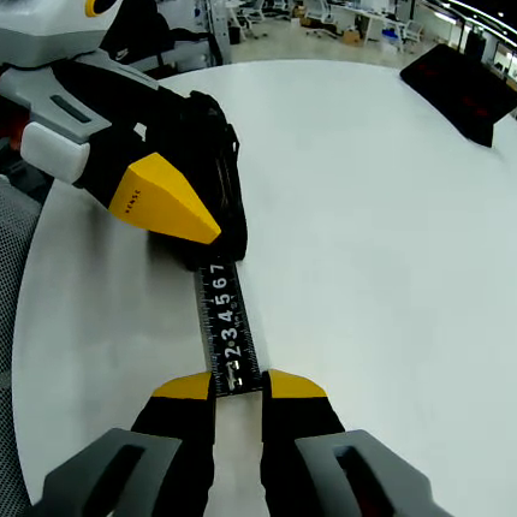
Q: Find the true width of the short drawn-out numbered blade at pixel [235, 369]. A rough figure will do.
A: ~1 in
